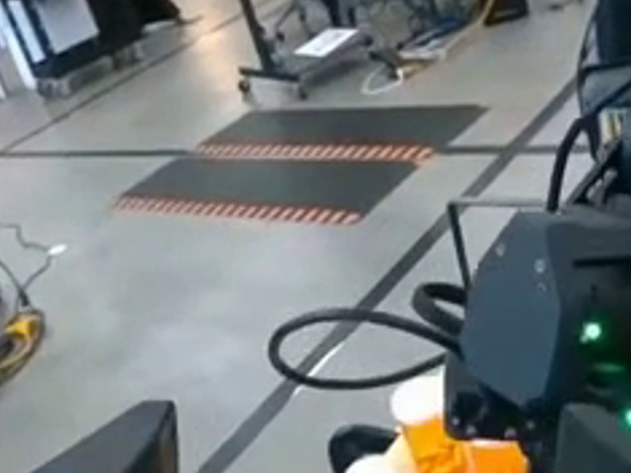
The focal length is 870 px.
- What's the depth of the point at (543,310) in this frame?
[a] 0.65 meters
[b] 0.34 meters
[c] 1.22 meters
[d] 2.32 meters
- b
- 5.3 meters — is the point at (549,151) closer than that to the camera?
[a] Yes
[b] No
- a
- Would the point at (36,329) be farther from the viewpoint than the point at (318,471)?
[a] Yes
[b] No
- a
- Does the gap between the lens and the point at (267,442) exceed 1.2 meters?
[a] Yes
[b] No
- a
